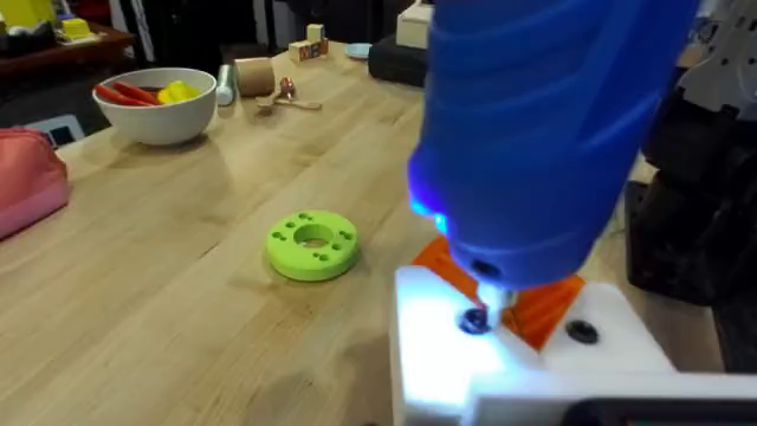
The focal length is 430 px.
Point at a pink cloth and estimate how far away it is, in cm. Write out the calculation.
Location: (28, 184)
Opposite edges: (34, 129), (34, 223)
Span in the image = 223 − 129 = 94 px
Real span ≈ 10.0 cm
Depth = focal length × real span / span in the image = 430 × 10.0 / 94 = 45.7 cm
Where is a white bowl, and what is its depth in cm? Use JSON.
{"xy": [155, 113], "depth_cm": 52.4}
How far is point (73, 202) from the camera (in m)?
0.478
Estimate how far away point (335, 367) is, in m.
0.323
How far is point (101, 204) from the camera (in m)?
0.478
